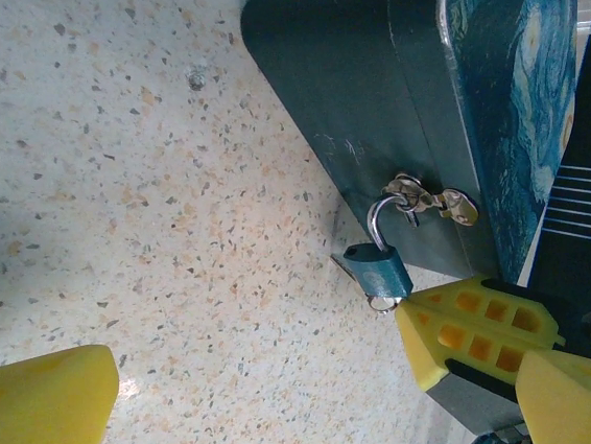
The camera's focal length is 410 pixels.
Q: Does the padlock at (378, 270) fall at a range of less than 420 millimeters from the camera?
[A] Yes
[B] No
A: [A] Yes
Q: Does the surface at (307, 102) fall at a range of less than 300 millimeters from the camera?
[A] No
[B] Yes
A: [B] Yes
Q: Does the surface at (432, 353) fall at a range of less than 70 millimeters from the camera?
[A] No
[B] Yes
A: [A] No
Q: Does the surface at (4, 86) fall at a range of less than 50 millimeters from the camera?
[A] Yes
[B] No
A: [B] No
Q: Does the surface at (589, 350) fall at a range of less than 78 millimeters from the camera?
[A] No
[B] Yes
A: [A] No
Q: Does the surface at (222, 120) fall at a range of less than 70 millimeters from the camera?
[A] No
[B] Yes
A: [A] No
